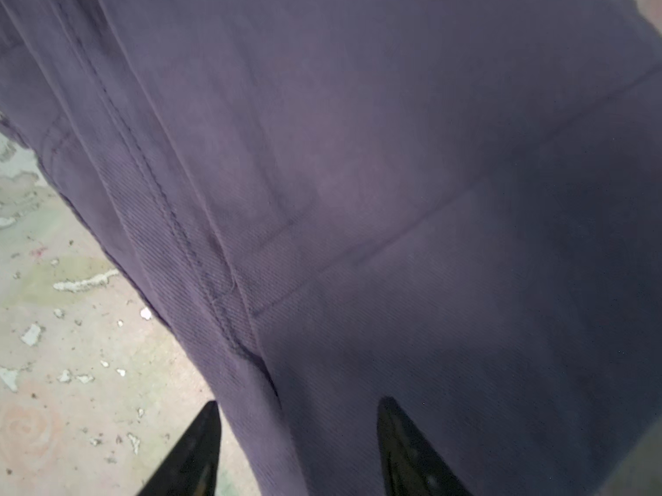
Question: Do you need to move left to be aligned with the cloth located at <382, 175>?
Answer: no

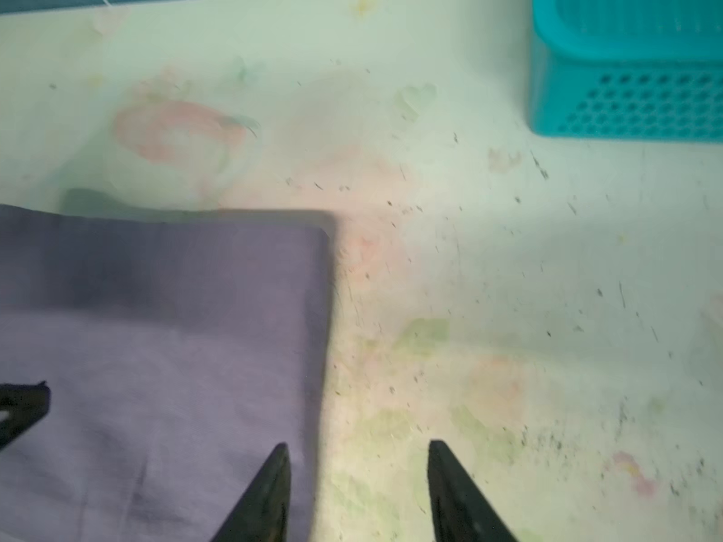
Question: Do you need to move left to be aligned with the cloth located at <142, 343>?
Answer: yes

